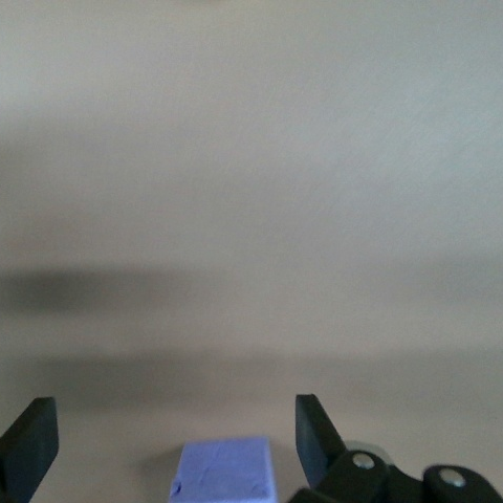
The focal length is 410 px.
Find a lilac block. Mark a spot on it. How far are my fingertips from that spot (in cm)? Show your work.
Where the fingertips would meet: pixel (178, 400), depth ≈ 16.4 cm
Lilac block: pixel (228, 471), depth ≈ 24.5 cm
Forward = object depth - fingertip depth = 24.5 - 16.4 = 8.1 cm
Right of the fingertips ≈ 2.6 cm
Down from the fingertips ≈ 7.3 cm
Distance = √(forward² + right² + down²) = √(8.1² + 2.6² + 7.3²) = 11.2 cm
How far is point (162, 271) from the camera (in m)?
0.275
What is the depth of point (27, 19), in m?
0.271
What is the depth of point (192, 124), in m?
0.264
